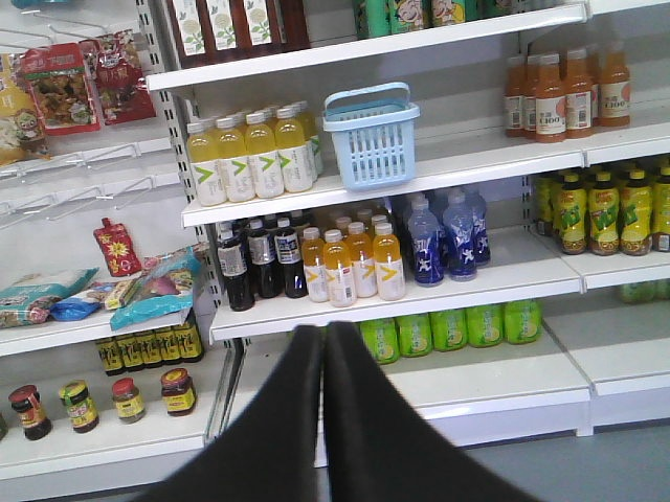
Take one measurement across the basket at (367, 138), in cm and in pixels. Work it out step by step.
Physical size ≈ 16.0 cm
Edges: (334, 144), (412, 130)
Size in pixels = √((412 − 334)² + (144 − 130)²) = 79 px
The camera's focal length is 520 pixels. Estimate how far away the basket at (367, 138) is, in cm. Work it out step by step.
Depth = focal length × physical size / size in pixels = 520 × 16.0 / 79 = 105.3 cm
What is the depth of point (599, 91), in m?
1.27
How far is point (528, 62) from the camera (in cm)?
124.7
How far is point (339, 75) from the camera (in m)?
1.39
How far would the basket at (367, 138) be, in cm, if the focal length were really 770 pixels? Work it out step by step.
Depth = focal length × physical size / size in pixels = 770 × 16.0 / 79 = 155.9 cm
